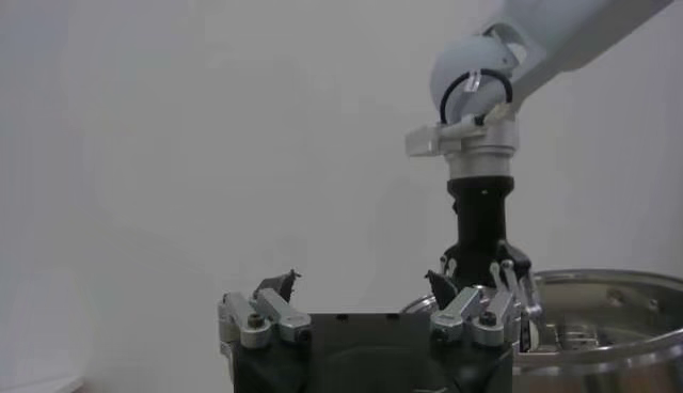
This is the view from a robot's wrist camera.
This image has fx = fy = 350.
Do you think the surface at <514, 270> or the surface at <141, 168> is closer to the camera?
the surface at <514, 270>
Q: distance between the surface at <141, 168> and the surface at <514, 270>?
~26.4 in
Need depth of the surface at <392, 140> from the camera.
~28.2 in
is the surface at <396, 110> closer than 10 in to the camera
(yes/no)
no
